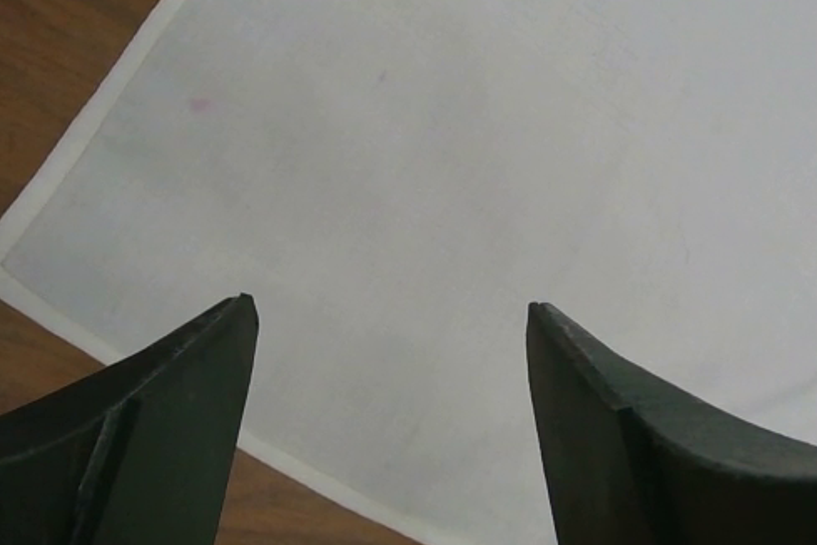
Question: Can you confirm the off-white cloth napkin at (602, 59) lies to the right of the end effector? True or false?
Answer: True

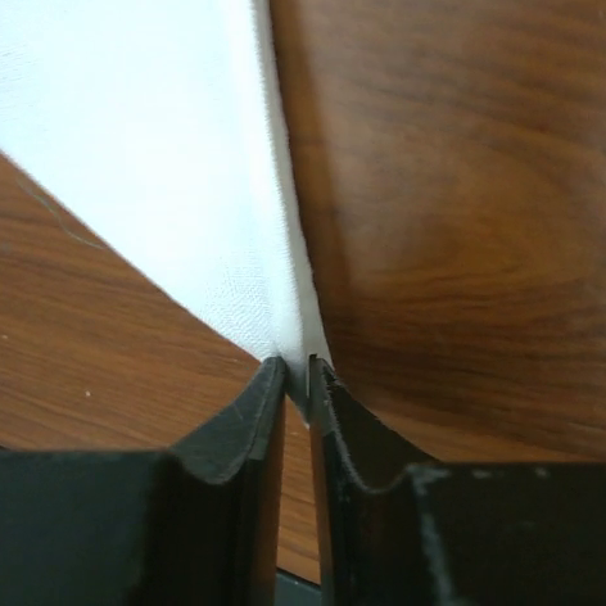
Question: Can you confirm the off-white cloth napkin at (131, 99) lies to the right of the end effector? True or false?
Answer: False

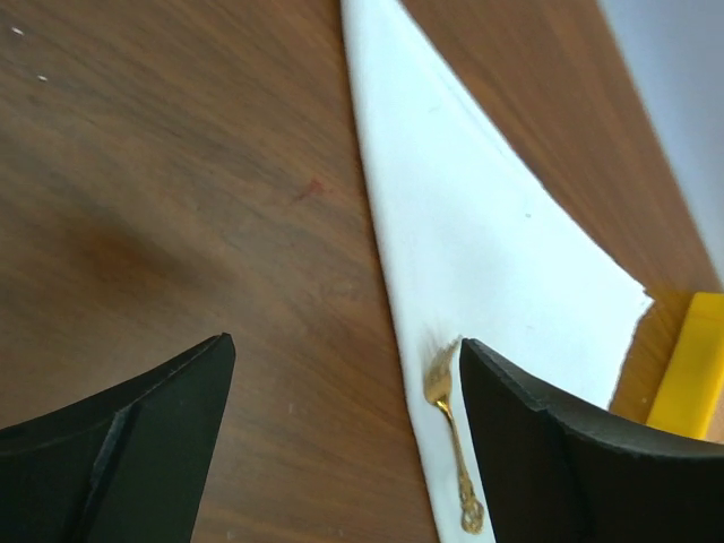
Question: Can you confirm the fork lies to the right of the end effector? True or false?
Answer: True

